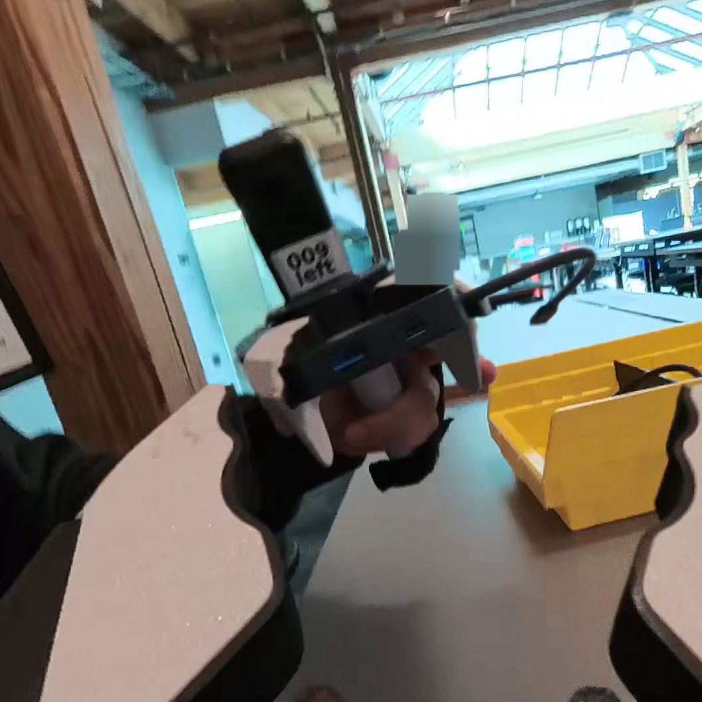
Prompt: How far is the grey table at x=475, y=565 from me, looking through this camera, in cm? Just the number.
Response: 36.7

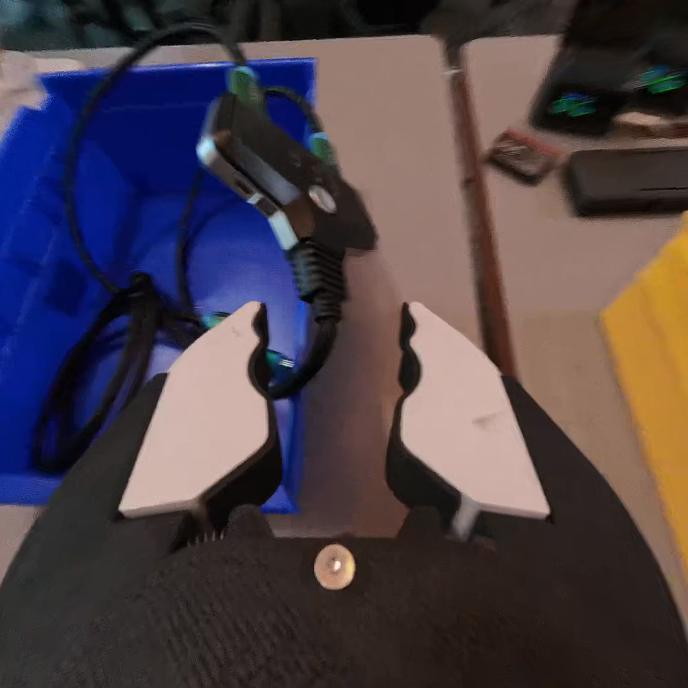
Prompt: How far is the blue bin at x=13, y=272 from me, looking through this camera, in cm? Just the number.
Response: 22.3

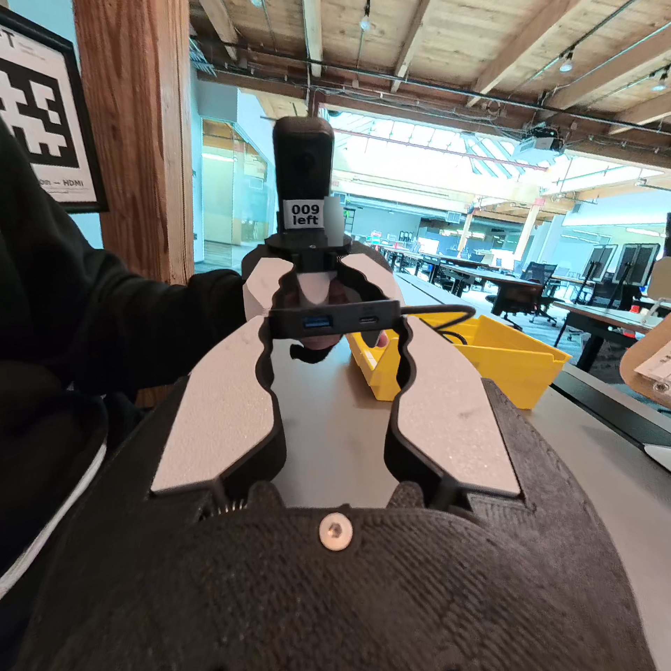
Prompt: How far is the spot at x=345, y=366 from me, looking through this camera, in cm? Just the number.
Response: 49.9

